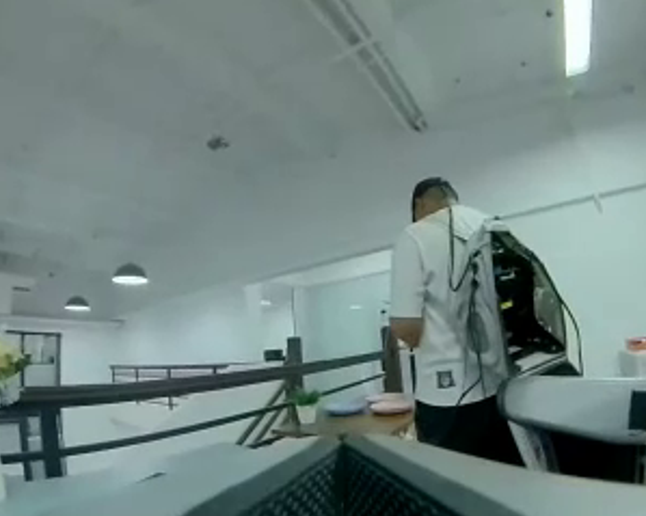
Prompt: Say which is nearer to the lens: point [176, 344] or point [521, 195].
Response: point [521, 195]

Prompt: Say which is nearer to the lens: point [383, 130] or point [180, 337].
Response: point [383, 130]

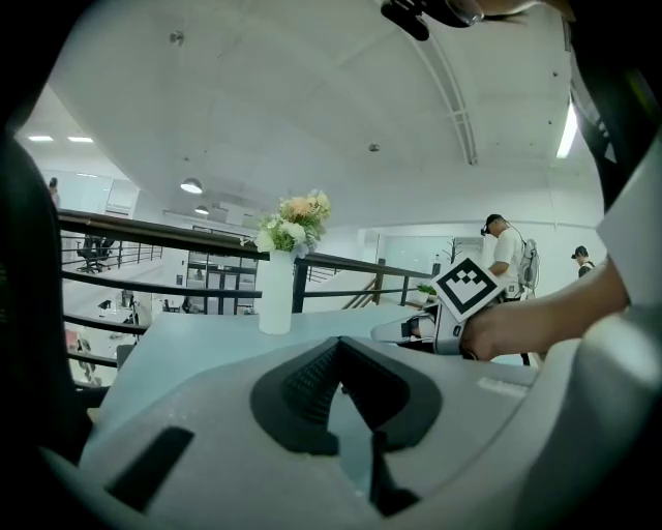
Prompt: Say which is nearer to the lens: point [280, 131] or point [457, 137].
Response: point [457, 137]

Prompt: Say which is nearer to the lens: point [260, 150] or point [478, 280].
Response: point [478, 280]

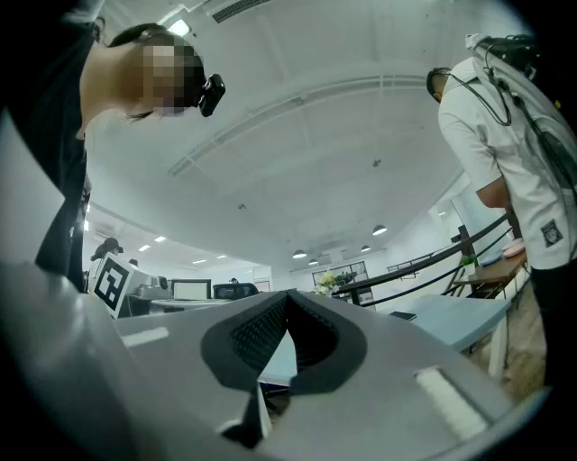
Prompt: Say which is nearer to the lens: point [381, 231] or point [279, 167].
Response: point [279, 167]

Prompt: Say which is nearer to the lens: point [258, 203] or point [212, 136].
Response: point [212, 136]

